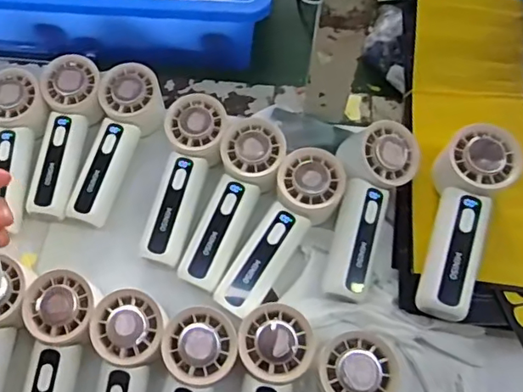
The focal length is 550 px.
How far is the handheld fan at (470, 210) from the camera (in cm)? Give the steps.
Edge pixels: (493, 125), (423, 313)
True size ~ 15.9 cm
Size in pixels = sqrt((493 - 423)**2 + (313 - 125)**2) = 201 px
Depth = focal length * true size / size in pixels = 550 * 15.9 / 201 = 43.5 cm
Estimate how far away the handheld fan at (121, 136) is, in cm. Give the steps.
Edge pixels: (141, 64), (98, 228)
True size ~ 15.9 cm
Size in pixels = sqrt((141 - 98)**2 + (228 - 64)**2) = 170 px
Depth = focal length * true size / size in pixels = 550 * 15.9 / 170 = 51.4 cm
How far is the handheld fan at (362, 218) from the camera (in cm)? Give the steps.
Edge pixels: (395, 121), (322, 291)
True size ~ 15.9 cm
Size in pixels = sqrt((395 - 322)**2 + (291 - 121)**2) = 185 px
Depth = focal length * true size / size in pixels = 550 * 15.9 / 185 = 47.3 cm
